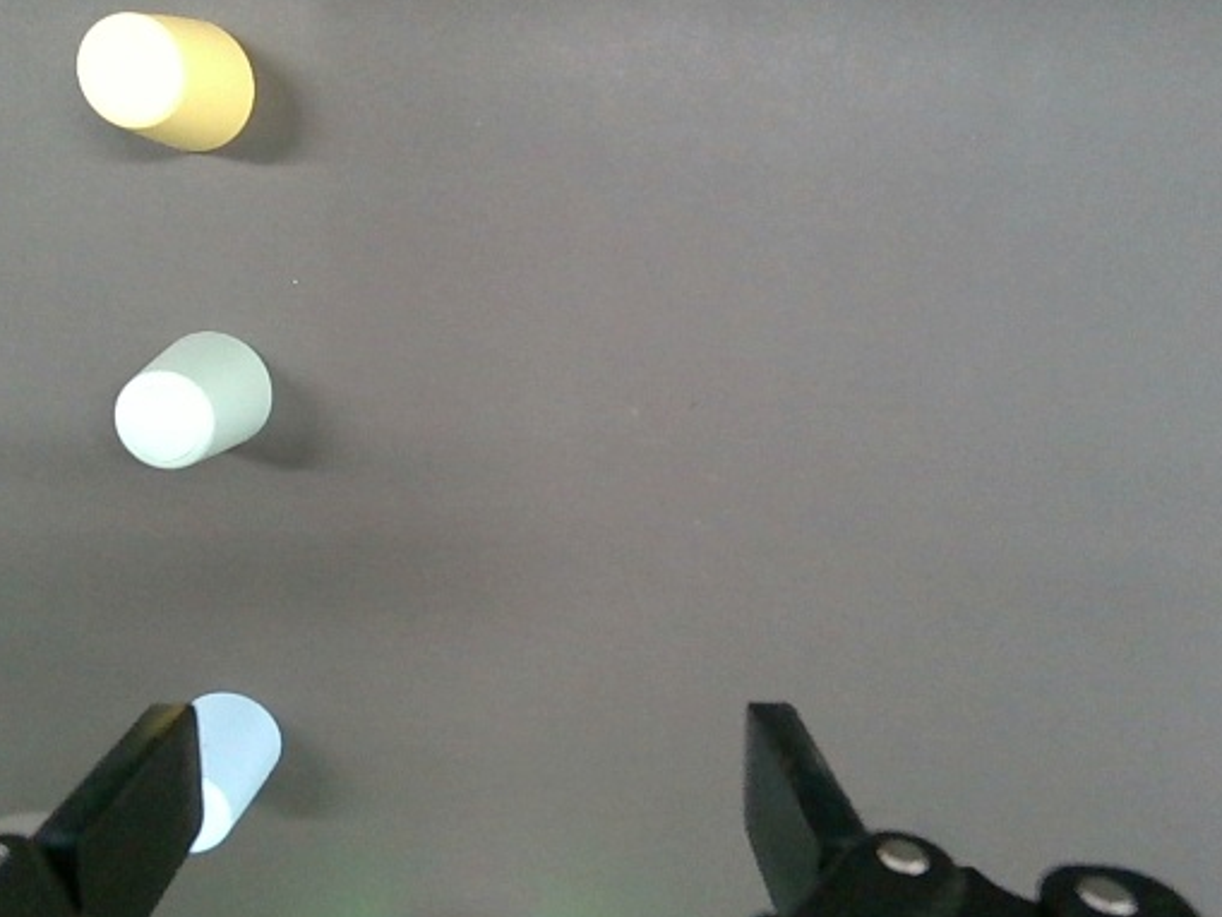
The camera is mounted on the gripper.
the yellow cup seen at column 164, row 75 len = 4.0 inches.
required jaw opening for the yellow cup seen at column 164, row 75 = 2.6 inches.
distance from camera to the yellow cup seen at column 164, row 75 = 18.5 inches.
